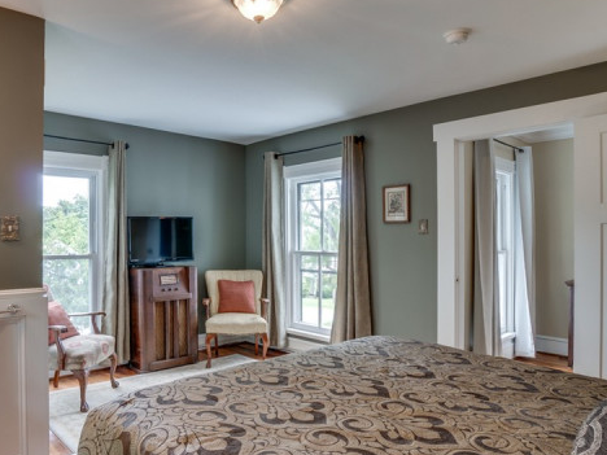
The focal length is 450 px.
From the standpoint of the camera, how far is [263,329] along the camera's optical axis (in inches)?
186

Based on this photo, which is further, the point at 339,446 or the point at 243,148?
the point at 243,148

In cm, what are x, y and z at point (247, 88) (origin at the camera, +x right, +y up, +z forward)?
(-47, 110, 356)

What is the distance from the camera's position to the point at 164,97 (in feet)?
12.1

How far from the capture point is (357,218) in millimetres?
4508

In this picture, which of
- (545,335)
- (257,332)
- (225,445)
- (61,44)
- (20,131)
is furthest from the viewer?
(545,335)

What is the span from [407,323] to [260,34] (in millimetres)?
2816

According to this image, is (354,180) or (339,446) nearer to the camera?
(339,446)

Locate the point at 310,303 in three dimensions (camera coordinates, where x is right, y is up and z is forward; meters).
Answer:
(0.05, -0.89, 5.32)

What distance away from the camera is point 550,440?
53.4 inches

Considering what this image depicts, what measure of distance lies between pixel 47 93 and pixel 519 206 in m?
4.89

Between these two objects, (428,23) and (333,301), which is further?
(333,301)

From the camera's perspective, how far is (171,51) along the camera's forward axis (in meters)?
2.77

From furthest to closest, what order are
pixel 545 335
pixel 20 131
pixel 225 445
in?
1. pixel 545 335
2. pixel 20 131
3. pixel 225 445

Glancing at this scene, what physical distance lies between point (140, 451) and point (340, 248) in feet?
11.7

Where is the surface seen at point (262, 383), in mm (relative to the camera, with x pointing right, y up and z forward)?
(-170, -610, 1758)

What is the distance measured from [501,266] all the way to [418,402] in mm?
3978

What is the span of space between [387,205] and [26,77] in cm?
317

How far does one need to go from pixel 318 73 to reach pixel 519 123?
5.04 feet

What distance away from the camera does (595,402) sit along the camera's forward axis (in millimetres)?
1701

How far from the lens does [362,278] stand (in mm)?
4479

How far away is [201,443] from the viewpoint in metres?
1.18

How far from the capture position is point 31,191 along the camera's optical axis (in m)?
2.21
